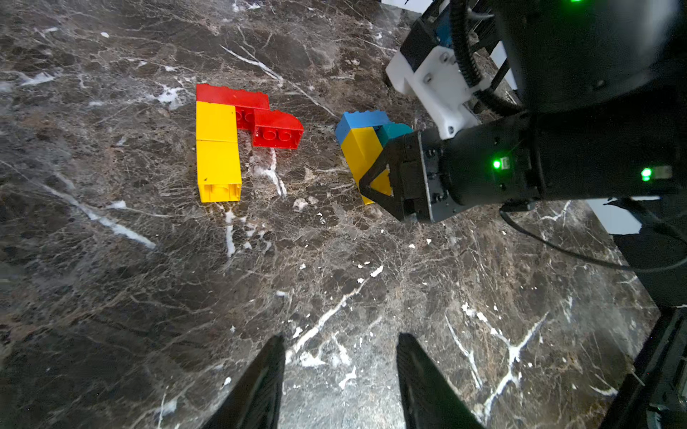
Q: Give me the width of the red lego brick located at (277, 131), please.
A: Approximately 47 mm.
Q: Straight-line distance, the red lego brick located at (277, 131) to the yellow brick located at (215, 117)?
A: Approximately 57 mm.
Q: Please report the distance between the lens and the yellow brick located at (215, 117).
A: Approximately 211 mm.
